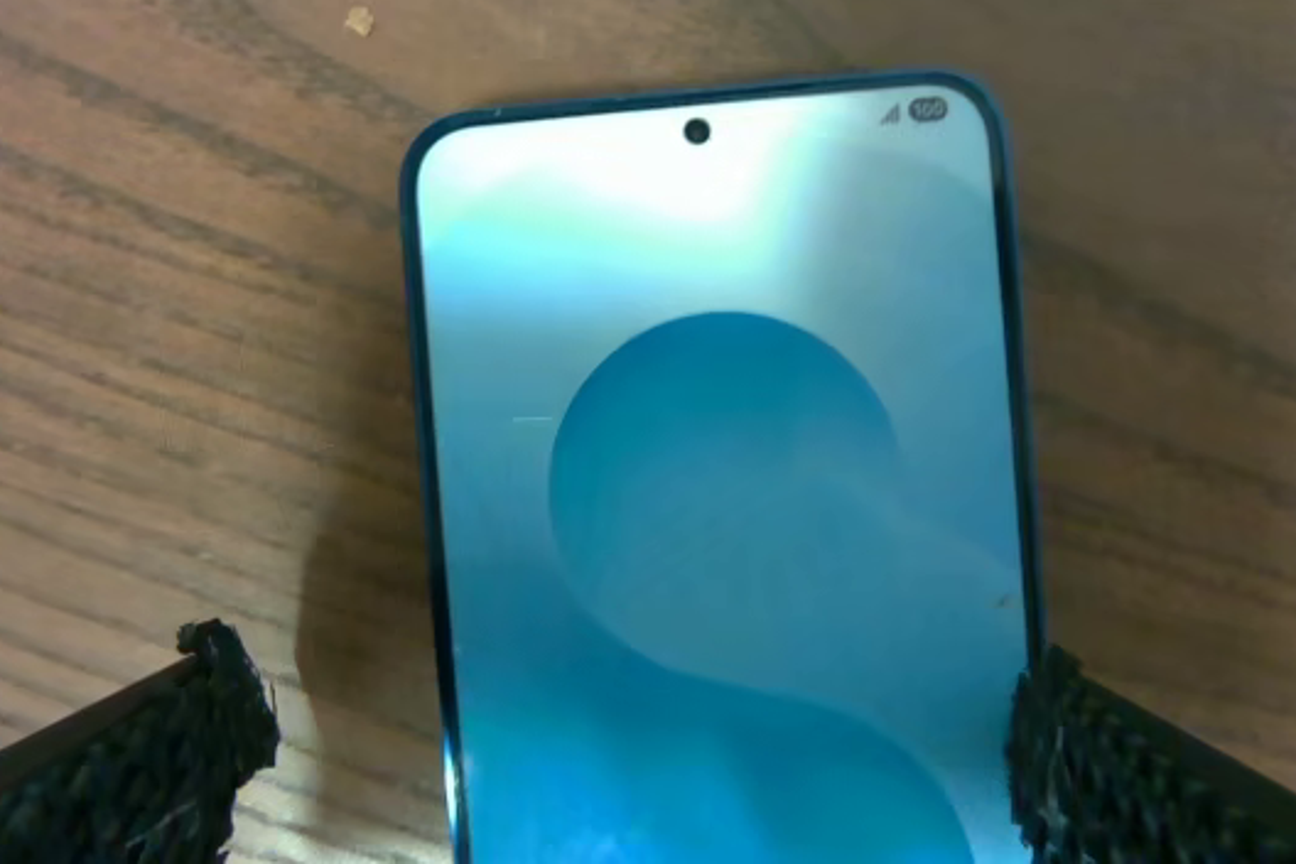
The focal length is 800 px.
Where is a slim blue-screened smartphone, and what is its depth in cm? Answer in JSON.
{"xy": [715, 290], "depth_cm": 9.8}
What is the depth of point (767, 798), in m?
0.097
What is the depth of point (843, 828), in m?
0.097
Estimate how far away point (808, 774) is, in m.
0.097
